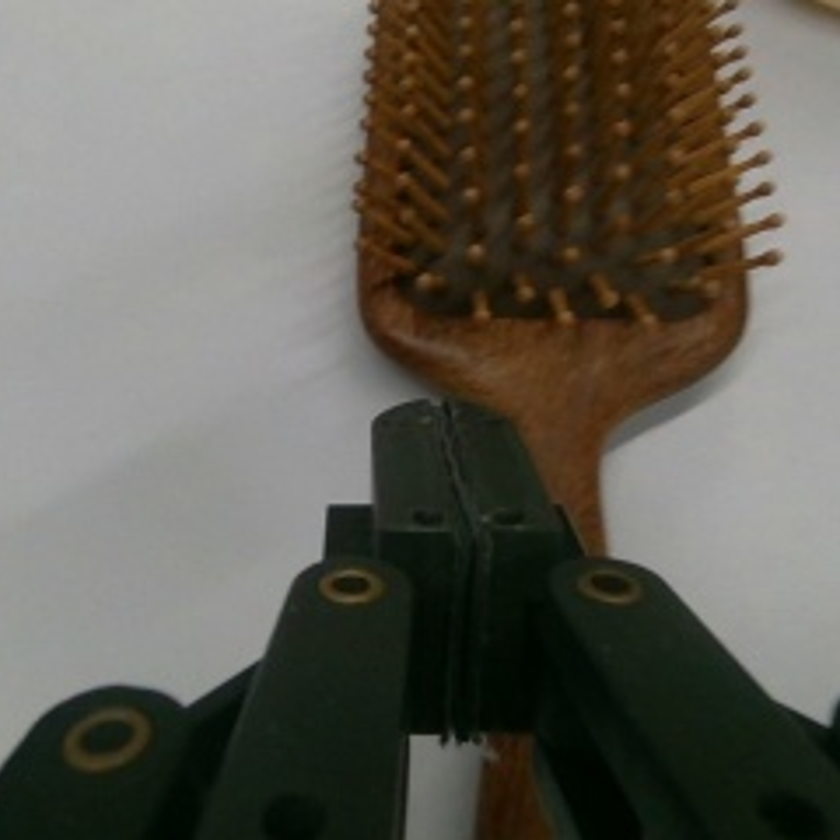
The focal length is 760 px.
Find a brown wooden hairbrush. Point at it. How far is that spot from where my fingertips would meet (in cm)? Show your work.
Where the fingertips would meet: pixel (423, 470), depth: about 11.4 cm
Brown wooden hairbrush: pixel (554, 264), depth: about 14.5 cm
Forward = object depth - fingertip depth = 14.5 - 11.4 = 3.1 cm
Right of the fingertips: about 2.8 cm
Down from the fingertips: about -3.7 cm
Distance = sqrt(forward^2 + right^2 + down^2) = sqrt(3.1^2 + 2.8^2 + (-3.7)^2) = 5.6 cm
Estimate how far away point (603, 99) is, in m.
0.163
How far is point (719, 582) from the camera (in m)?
0.146
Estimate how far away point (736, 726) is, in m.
0.055
